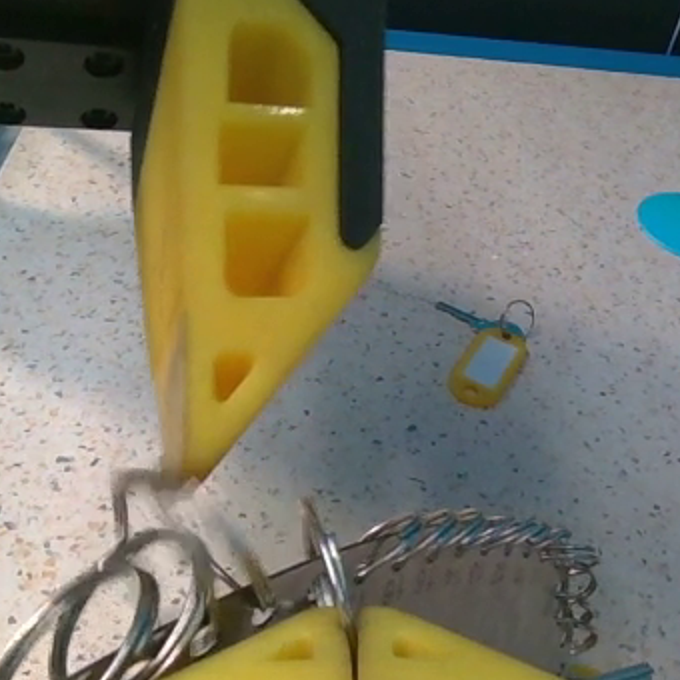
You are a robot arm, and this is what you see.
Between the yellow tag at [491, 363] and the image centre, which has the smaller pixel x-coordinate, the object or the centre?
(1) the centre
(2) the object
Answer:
1
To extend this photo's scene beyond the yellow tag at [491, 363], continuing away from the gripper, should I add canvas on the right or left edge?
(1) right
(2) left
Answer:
1
